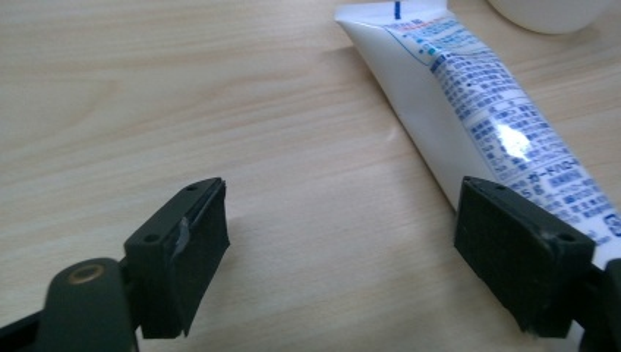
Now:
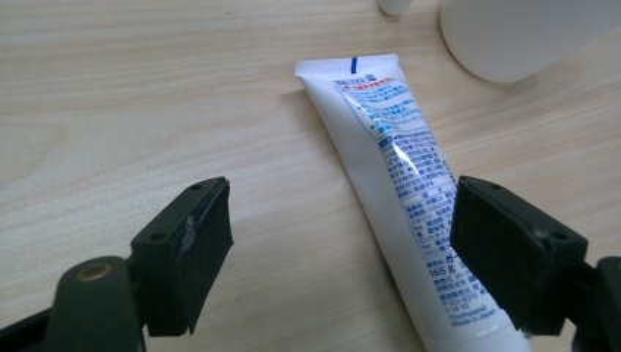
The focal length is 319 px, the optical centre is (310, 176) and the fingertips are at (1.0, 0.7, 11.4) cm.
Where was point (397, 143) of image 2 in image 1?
[451, 60]
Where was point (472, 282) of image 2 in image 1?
[569, 203]
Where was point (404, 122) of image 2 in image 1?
[459, 47]
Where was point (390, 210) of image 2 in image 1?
[452, 140]
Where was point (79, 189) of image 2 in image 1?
[127, 136]
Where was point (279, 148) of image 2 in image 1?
[322, 98]
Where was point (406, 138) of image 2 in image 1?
[462, 56]
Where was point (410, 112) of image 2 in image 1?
[466, 37]
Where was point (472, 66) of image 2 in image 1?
[519, 18]
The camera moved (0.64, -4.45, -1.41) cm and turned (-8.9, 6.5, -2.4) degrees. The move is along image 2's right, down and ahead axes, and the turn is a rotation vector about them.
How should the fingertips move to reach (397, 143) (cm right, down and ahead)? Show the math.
In image 1: (451, 60)
Lens distortion: small
Without the rotation = (451, 60) rotated by (8.9, -6.5, 2.4) degrees = (423, 12)
Parallax in y = 12 − 143 = -131 px
Pixels from centre = 12 − 176 = -164 px
Depth = (focal length × move down − pixels from centre × move ahead) / parallax = (319 × (-4.45) − (-164) × (-1.41)) / (-131) = (-1419.55 − 231.24) / (-131) = -1650.79 / (-131) = 12.6 cm
Right of the camera = (x − centre x) × depth / focal length = (397 − 310) × 12.6 / 319 = 3.4 cm
Down from the camera = (y − centre y) × depth / focal length = (143 − 176) × 12.6 / 319 = -1.3 cm
From the fingertips = (right, down, depth) − fingertips = (3.4, -1.3, 12.6) − (1.0, 0.7, 11.4) = (2.4, -2.0, 1.2) cm
Between the fingers? no
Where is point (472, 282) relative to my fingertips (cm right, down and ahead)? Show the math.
In image 1: (569, 203)
Lens distortion: small
Without the rotation = (569, 203) rotated by (8.9, -6.5, 2.4) degrees = (513, 162)
Parallax in y = 162 − 282 = -120 px
Pixels from centre = 162 − 176 = -14 px
Depth = (focal length × move down − pixels from centre × move ahead) / parallax = (319 × (-4.45) − (-14) × (-1.41)) / (-120) = (-1419.55 − 19.74) / (-120) = -1439.29 / (-120) = 12.0 cm
Right of the camera = (x − centre x) × depth / focal length = (472 − 310) × 12.0 / 319 = 6.1 cm
Down from the camera = (y − centre y) × depth / focal length = (282 − 176) × 12.0 / 319 = 4.0 cm
From the fingertips = (right, down, depth) − fingertips = (6.1, 4.0, 12.0) − (1.0, 0.7, 11.4) = (5.1, 3.3, 0.6) cm
Between the fingers? no
